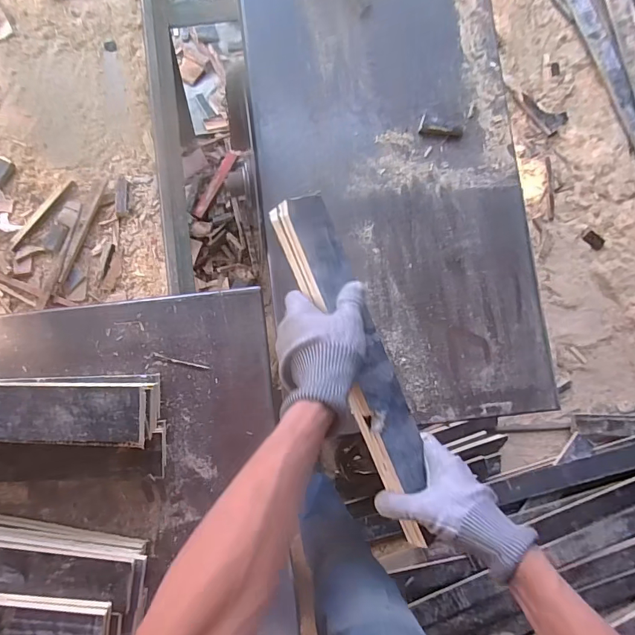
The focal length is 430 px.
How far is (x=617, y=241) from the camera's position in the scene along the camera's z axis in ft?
5.241

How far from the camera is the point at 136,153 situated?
704 mm

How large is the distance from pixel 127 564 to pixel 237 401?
247mm

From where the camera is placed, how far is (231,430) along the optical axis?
23.35 inches

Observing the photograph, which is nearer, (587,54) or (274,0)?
(274,0)

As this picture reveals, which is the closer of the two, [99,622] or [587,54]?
[99,622]

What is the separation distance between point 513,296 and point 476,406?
169 millimetres

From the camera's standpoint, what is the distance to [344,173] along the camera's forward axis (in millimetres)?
670

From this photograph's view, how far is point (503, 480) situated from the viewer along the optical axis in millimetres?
1412

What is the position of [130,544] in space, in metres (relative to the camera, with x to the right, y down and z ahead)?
(-0.252, 0.305, 0.523)

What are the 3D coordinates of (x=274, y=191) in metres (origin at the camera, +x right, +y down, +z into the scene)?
(-0.069, -0.182, 0.642)

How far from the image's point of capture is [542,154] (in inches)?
61.69

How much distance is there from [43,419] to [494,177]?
27.52 inches

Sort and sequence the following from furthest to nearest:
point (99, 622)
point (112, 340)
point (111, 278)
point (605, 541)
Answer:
point (605, 541), point (111, 278), point (112, 340), point (99, 622)

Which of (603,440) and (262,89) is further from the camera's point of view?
(603,440)

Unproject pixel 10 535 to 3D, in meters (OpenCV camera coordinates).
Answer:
(-0.402, 0.285, 0.485)

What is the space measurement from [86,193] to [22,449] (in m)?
0.419

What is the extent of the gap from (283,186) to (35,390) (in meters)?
0.434

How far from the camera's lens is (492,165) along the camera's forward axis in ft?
2.314

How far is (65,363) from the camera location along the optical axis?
0.575m

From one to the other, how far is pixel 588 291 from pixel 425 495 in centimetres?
134.4

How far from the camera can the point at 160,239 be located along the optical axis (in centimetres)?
66.5

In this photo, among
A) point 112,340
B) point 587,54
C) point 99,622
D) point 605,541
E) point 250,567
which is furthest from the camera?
point 587,54
